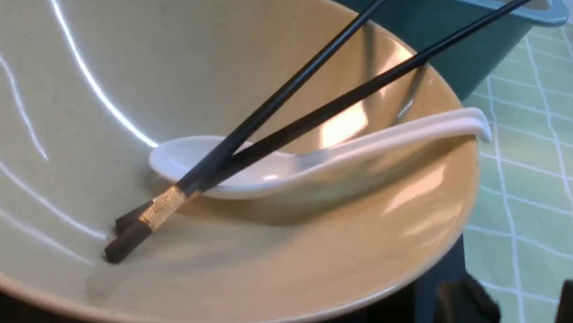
Prompt: Less than 50 cm between the lens and point column 560, row 211?
Response: Yes

Prompt: Let me know the depth of point column 185, row 20. No need to be exact.
Response: ~28 cm

Prompt: Depth of point column 368, row 288 from the viewer? No need to be exact.
Response: ~16 cm

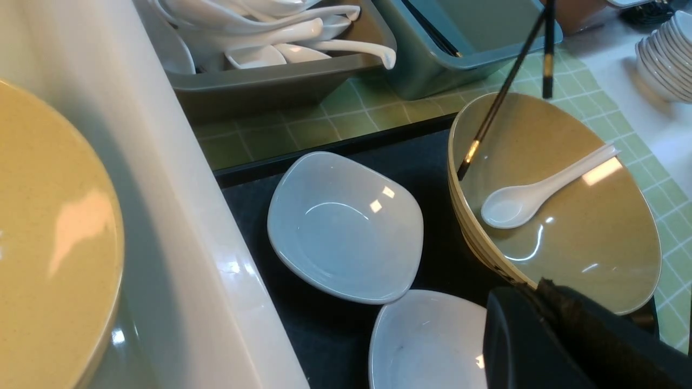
Prompt: Less than 23 cm between the lens and point column 174, row 27?
Response: No

Prompt: Let me know the depth of point column 624, row 209. No need to be exact.
Response: ~45 cm

Prompt: Depth of point column 307, row 300 from the viewer? No need to be exact.
Response: ~37 cm

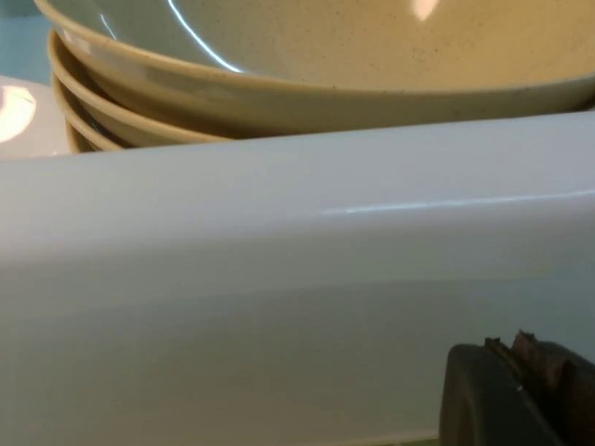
Prompt: Less than 70 cm between the lens and point column 555, row 28?
Response: Yes

Prompt: Let me know the depth of point column 274, row 66. No need to be exact.
Response: ~35 cm

Prompt: Depth of point column 560, row 191 from the viewer? No need to be exact.
Response: ~15 cm

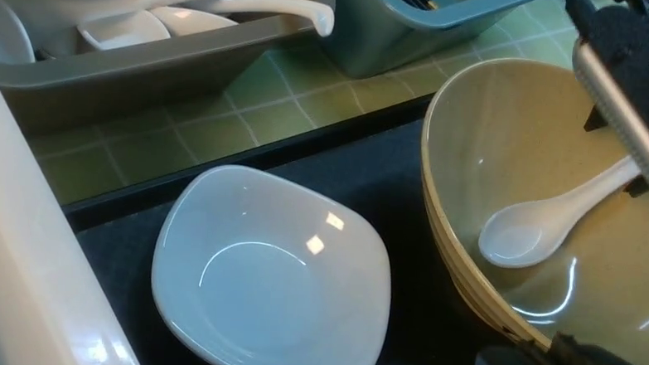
Prompt: Less than 60 cm between the lens and point column 238, row 36?
Response: Yes

Prompt: Let me know the depth of point column 608, row 320. No need to be exact.
Response: ~47 cm

Prompt: Depth of point column 584, row 330 from the viewer? No need to be exact.
Response: ~47 cm

